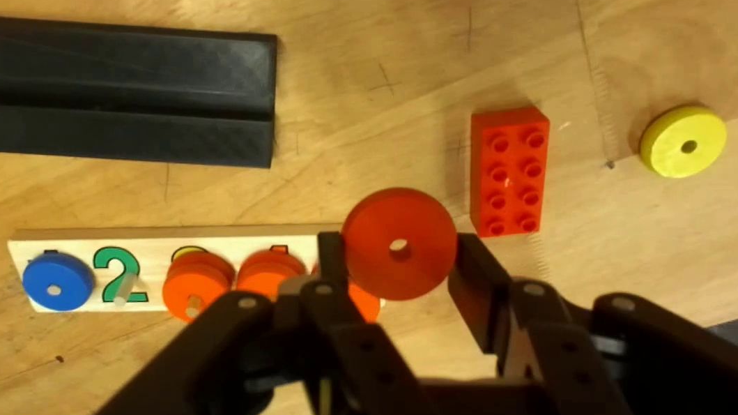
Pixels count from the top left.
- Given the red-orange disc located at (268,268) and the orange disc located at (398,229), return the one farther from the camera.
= red-orange disc
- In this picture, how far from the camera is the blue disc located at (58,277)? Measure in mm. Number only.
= 281
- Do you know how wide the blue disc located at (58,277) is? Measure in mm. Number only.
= 36
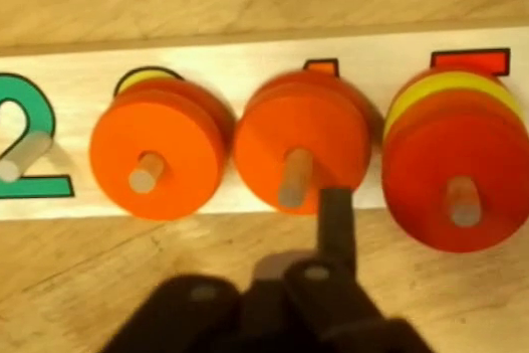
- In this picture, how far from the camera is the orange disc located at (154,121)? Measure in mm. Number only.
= 192
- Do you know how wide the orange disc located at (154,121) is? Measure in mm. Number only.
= 36
